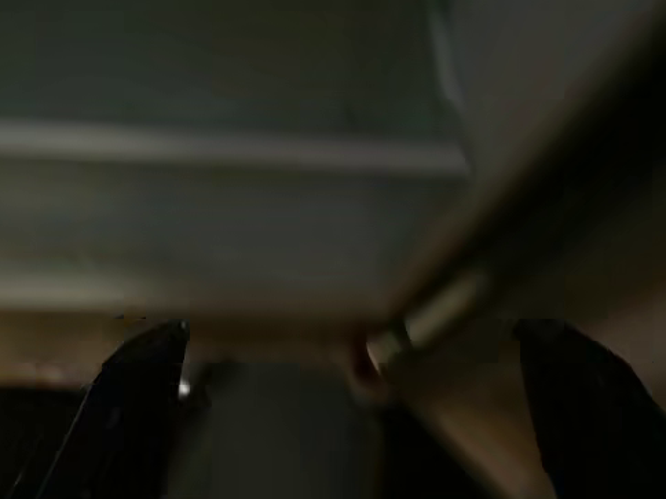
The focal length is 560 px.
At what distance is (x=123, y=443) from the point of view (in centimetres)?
7.4

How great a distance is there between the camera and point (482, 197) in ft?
0.943

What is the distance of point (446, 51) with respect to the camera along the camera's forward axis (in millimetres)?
299

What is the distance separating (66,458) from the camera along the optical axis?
65mm

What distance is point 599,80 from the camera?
19.3 centimetres

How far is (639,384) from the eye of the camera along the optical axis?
88mm
